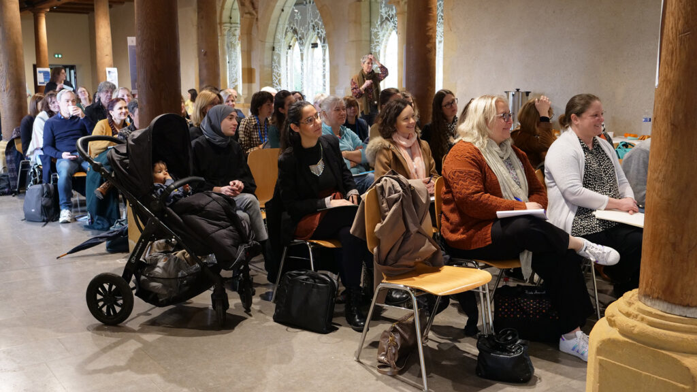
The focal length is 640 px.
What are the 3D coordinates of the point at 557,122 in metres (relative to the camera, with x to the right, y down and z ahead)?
(2.84, -1.00, 8.66)

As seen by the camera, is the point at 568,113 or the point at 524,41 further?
the point at 524,41

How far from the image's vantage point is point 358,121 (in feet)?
20.7

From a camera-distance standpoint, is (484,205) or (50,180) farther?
(50,180)

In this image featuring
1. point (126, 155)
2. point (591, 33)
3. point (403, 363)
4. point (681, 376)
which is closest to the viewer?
point (681, 376)

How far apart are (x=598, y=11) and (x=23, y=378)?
7.59 m

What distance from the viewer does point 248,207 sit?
425cm

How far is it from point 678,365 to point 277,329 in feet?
7.20

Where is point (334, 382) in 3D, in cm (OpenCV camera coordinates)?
(-7, 87, 298)

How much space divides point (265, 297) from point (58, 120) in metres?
4.00

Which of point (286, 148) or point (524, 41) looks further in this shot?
point (524, 41)

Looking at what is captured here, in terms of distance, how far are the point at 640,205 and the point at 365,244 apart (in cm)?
181

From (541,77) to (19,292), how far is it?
697cm

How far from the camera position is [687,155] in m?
2.03

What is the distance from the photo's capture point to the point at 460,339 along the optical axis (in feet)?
11.6

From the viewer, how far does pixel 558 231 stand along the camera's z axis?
3242mm

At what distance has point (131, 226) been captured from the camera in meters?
5.20

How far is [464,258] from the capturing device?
3.49 meters

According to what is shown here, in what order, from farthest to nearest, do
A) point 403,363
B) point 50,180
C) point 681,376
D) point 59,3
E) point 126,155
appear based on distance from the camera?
point 59,3
point 50,180
point 126,155
point 403,363
point 681,376

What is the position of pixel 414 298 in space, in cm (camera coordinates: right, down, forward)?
(30, 47, 290)

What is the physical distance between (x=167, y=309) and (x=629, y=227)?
9.24 ft

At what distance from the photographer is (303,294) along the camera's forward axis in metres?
3.63

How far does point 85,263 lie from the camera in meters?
5.04
